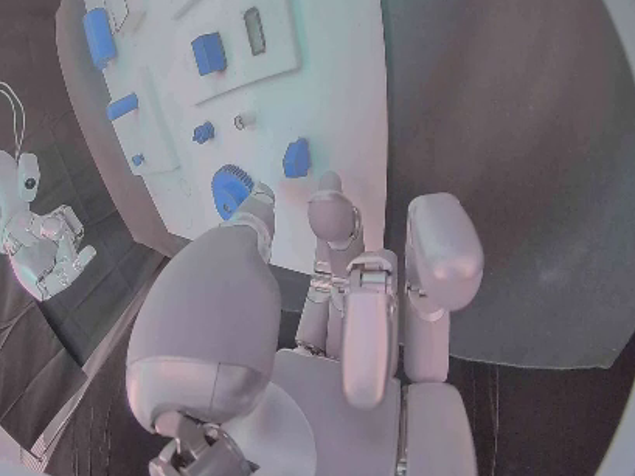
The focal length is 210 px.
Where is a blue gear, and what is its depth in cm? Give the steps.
Position in the image: (232, 185)
Edges: (215, 204), (243, 170)
Size in pixels = √((243 − 215)² + (204 − 170)²) = 44 px
Physical size ≈ 4.3 cm
Distance from the camera = focal length × physical size ÷ size in pixels = 210 × 4.3 ÷ 44 = 20.5 cm
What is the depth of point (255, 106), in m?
0.150
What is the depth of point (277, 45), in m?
0.112
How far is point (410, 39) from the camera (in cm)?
8.7
